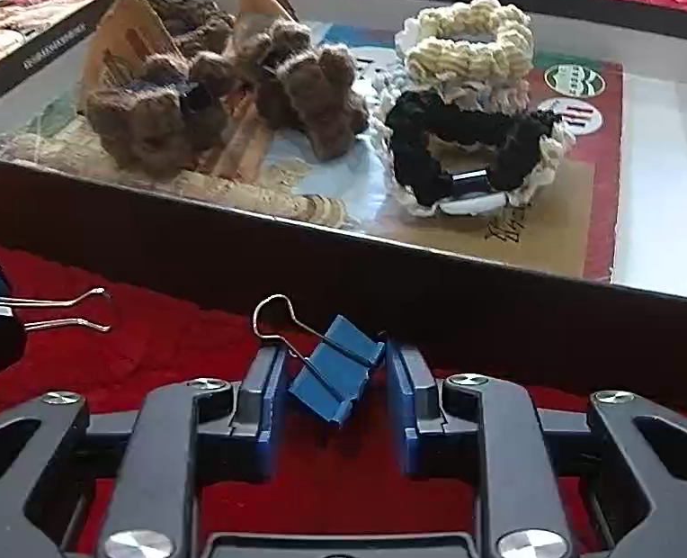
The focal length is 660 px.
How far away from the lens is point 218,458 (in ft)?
0.30

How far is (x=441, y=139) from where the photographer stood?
0.23 m

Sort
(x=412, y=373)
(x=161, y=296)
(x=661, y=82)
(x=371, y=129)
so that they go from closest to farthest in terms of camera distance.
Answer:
1. (x=412, y=373)
2. (x=161, y=296)
3. (x=371, y=129)
4. (x=661, y=82)

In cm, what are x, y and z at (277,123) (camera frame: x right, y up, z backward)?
(-2.8, 6.5, -27.5)

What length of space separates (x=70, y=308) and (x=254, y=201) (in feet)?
0.25

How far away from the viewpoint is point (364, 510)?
0.16 metres

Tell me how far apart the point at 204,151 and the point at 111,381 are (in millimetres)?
113

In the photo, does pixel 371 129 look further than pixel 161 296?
Yes

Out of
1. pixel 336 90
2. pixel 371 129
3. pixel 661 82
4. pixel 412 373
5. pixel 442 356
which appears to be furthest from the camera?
pixel 661 82

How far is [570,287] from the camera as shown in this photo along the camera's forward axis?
0.505 feet

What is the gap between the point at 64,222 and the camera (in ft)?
0.69

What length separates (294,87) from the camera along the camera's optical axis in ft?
0.78

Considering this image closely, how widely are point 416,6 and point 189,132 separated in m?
0.15

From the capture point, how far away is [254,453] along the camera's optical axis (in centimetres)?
9.2

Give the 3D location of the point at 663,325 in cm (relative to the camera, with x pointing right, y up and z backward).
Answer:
(7.8, -1.3, -15.2)

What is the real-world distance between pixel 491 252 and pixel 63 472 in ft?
0.55

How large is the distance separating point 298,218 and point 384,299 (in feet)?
0.22

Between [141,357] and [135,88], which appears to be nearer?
[141,357]

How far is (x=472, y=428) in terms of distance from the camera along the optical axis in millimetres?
101

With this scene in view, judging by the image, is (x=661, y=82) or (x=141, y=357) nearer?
(x=141, y=357)

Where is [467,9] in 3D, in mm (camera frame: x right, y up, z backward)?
(57, 122, -286)

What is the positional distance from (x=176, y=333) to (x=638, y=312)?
0.13 metres

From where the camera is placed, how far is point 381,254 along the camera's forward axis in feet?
0.55
